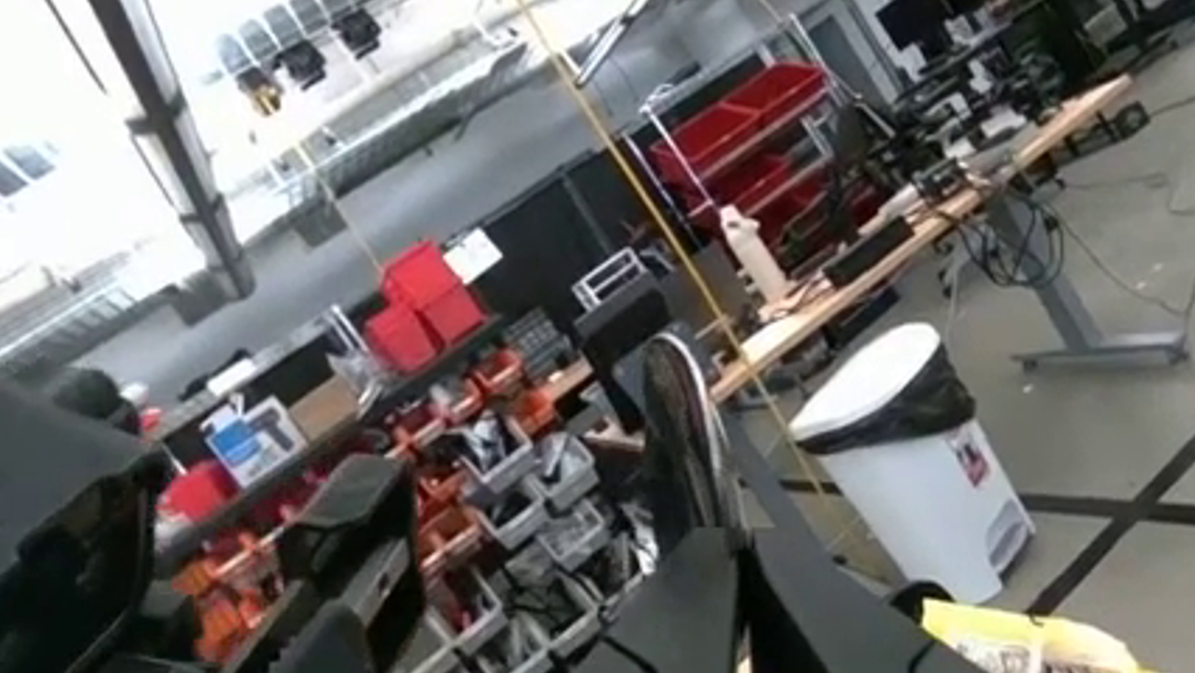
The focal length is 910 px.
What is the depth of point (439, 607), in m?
2.149
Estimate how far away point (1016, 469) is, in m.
2.630
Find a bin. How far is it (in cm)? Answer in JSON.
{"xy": [887, 430], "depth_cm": 204.5}
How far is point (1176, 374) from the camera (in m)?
2.545
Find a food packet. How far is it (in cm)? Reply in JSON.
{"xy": [1064, 660], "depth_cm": 37.3}
